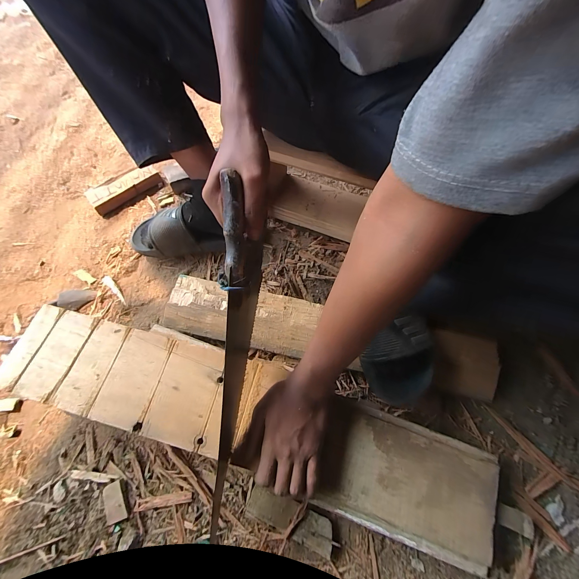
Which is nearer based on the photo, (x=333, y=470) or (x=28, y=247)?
(x=333, y=470)

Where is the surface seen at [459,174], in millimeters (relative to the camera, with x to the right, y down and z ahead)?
(76, -52, 116)

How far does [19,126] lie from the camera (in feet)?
2.292

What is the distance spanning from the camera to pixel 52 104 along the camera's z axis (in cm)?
73.5

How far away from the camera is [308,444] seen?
31.3 centimetres

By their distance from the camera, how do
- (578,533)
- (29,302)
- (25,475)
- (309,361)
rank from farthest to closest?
(29,302) → (25,475) → (578,533) → (309,361)

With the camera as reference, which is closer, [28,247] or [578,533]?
[578,533]

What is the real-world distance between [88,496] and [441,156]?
58.1cm

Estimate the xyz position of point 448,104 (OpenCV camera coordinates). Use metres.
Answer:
(0.064, -0.075, 0.104)

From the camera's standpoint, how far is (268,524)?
35.4 cm

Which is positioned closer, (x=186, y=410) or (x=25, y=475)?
(x=186, y=410)

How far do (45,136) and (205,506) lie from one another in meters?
0.942

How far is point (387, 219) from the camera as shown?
161 millimetres

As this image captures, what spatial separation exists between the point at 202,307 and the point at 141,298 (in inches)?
6.32

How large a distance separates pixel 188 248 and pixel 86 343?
0.774 feet

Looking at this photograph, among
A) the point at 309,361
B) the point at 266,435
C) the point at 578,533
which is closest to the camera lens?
the point at 309,361

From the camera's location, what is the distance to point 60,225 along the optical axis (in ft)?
1.879

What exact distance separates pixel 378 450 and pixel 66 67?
1303 millimetres

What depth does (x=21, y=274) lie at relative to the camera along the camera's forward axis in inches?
20.58

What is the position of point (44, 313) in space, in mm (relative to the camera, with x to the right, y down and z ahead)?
(-379, 38, 399)

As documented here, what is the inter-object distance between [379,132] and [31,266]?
0.685 m

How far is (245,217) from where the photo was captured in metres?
0.260

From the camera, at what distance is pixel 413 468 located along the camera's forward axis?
348 millimetres
